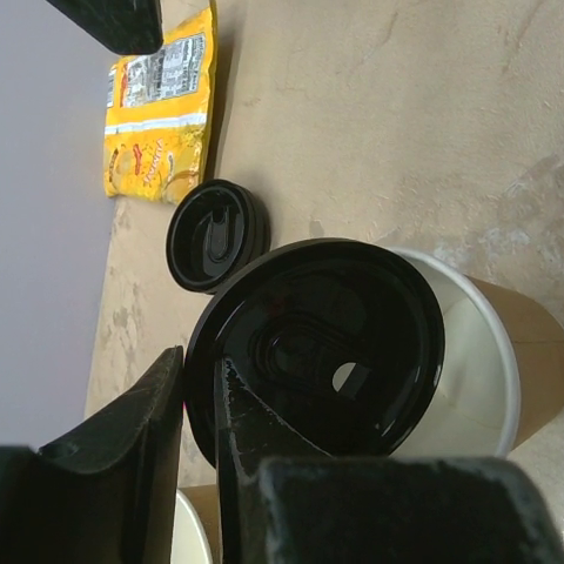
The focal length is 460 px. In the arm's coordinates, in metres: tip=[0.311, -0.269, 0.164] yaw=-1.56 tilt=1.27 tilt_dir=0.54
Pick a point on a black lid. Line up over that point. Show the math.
Black lid: pixel (323, 353)
Where the gripper would land: (256, 360)
Offset right in the image ≈ 0.012 m
Offset up in the image ≈ 0.003 m
Image right, in the arm's axes = (cos(yaw), sin(yaw)) = (cos(-1.56), sin(-1.56)) = (0.011, -1.000)
Image up, in the arm's axes = (-sin(yaw), cos(yaw)) = (1.000, 0.011)
Move = offset right × image right + offset up × image up = 0.012 × (0.011, -1.000) + 0.003 × (1.000, 0.011) = (0.003, -0.012) m
Goal = tip + move = (0.311, -0.269) + (0.003, -0.012) = (0.314, -0.281) m
Distance to move = √(0.003² + (-0.012)²) = 0.012 m
Lined up before the move (within 0.02 m)? 0.012 < 0.02, so yes
